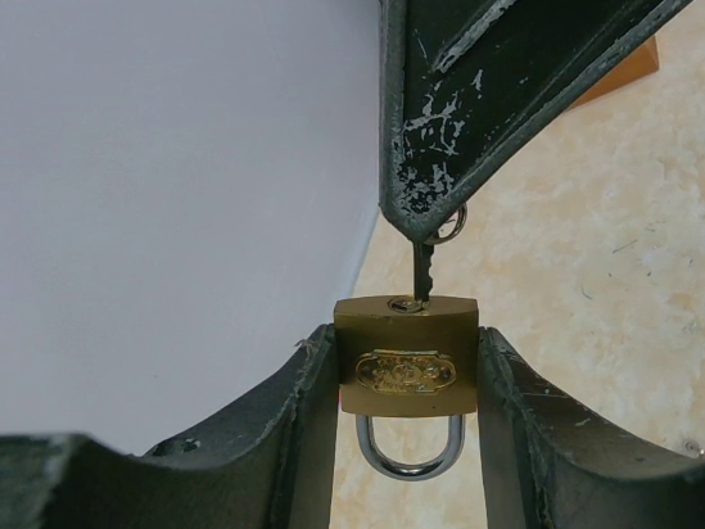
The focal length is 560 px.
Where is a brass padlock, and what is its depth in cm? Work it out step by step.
Pixel: (406, 338)
Edge pixels: (406, 297), (406, 416)
Apparent size = 416 - 297 = 119 px
Real size: about 3.1 cm
Depth = focal length * real size / apparent size = 560 * 3.1 / 119 = 14.6 cm
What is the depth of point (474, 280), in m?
0.612
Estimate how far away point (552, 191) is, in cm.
59.3
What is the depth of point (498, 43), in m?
0.113
